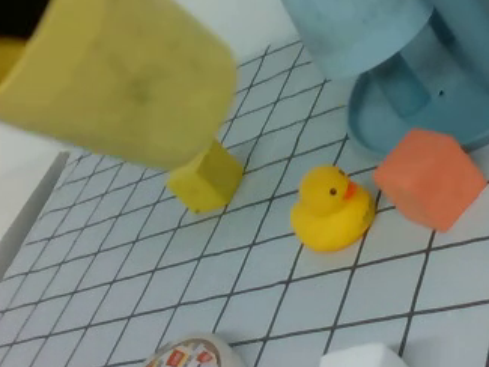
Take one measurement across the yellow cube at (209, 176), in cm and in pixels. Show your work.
Actual span ≈ 4.7 cm
Edge pixels: (183, 203), (230, 156)
Span in the image = √((230 − 183)² + (203 − 156)²) = 66 px
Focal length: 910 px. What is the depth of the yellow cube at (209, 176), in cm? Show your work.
Distance from the camera = focal length × actual span ÷ span in the image = 910 × 4.7 ÷ 66 = 64.8 cm
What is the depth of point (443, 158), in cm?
43.1
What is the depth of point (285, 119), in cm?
67.2
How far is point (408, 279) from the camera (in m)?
0.435
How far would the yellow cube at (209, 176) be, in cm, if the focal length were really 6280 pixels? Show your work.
Distance from the camera = focal length × actual span ÷ span in the image = 6280 × 4.7 ÷ 66 = 447.2 cm
